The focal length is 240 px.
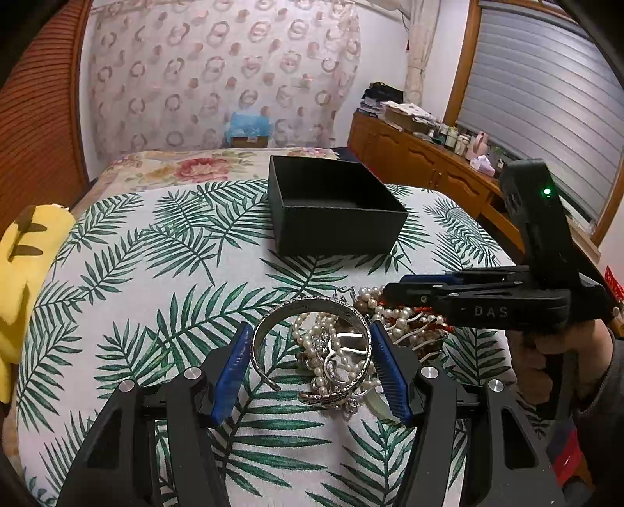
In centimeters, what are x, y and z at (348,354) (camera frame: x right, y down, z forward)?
(2.5, 6.1, 15.7)

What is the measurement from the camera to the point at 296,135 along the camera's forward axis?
6.292ft

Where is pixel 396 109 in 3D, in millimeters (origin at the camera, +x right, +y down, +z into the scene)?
(631, -1168, 1431)

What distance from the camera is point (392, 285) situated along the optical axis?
18.0 cm

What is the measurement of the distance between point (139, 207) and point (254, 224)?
168 millimetres

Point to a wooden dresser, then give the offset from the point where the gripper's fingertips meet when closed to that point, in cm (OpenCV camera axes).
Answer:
(429, 164), offset (77.7, -70.0, 120.9)

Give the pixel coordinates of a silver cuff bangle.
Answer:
[312,343]

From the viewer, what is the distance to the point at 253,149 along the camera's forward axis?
1.224 m

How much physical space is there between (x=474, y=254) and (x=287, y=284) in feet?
0.938

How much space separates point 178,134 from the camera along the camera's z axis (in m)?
1.532

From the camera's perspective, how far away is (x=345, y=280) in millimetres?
222

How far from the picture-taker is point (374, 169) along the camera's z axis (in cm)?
187.1

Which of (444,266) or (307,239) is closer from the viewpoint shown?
(307,239)

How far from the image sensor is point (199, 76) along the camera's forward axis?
126.7 cm

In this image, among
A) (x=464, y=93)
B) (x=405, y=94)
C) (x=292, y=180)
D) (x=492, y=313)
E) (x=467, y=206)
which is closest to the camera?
(x=492, y=313)

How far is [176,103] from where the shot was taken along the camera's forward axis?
1.346m

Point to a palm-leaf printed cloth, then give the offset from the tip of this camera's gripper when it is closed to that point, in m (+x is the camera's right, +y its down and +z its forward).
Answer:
(136, 273), offset (-0.164, -0.027, 0.051)

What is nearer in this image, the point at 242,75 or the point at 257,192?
the point at 257,192

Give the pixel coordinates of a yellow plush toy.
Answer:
(23, 265)

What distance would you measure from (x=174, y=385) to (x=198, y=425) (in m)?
0.020

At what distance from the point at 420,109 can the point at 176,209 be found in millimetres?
2022
